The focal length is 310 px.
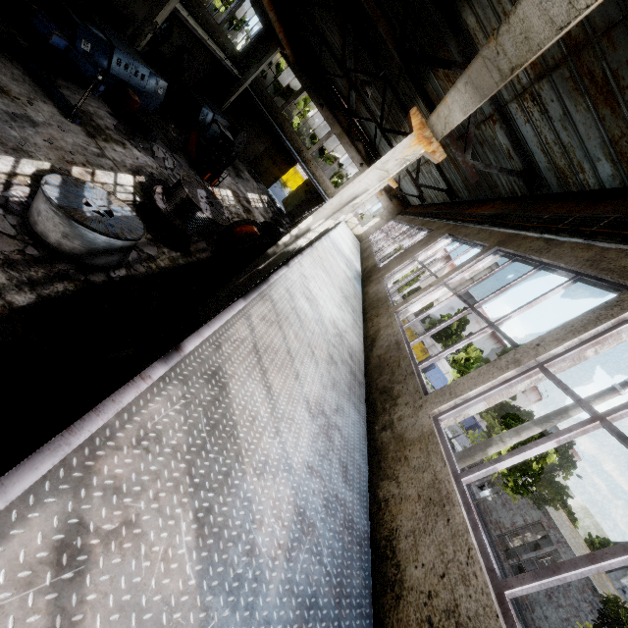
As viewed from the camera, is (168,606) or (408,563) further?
(408,563)

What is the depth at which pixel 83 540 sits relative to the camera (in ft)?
4.17

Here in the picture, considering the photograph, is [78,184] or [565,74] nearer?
[565,74]

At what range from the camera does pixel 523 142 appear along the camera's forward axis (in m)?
7.33

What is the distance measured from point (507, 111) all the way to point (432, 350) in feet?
167

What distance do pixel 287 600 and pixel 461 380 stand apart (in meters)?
3.06

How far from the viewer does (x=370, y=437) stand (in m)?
4.22

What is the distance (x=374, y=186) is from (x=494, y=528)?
2692 cm

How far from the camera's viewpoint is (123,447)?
1598mm

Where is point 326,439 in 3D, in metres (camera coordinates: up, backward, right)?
(-1.33, -3.35, 0.13)

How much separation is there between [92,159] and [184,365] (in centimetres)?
1091

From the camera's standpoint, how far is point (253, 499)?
2090 millimetres

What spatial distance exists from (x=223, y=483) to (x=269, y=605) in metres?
0.69

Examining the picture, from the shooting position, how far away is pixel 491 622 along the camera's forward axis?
1937 mm

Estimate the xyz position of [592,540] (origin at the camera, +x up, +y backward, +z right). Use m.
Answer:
(-45.90, -63.72, 56.45)

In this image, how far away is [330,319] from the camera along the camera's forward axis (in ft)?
20.1

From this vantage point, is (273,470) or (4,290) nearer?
(273,470)

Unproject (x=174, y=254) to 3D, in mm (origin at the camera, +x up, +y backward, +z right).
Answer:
(1984, -10492, -4672)

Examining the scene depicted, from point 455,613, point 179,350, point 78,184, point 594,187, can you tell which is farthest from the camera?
point 78,184

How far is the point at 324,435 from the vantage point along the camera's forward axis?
11.0ft

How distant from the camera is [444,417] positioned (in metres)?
3.79

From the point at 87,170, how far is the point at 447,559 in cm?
1203

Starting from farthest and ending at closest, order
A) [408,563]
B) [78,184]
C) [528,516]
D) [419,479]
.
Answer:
1. [528,516]
2. [78,184]
3. [419,479]
4. [408,563]
